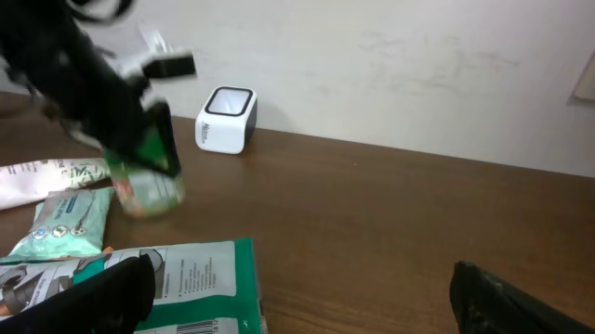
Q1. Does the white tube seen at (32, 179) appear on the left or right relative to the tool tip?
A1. left

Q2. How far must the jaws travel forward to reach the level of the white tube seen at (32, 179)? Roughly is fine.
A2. about 11 in

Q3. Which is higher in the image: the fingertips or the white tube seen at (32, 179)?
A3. the white tube seen at (32, 179)

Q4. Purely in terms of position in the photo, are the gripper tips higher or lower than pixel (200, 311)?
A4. higher

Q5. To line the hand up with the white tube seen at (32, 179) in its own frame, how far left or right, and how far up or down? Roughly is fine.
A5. left 13 in, down 4 in

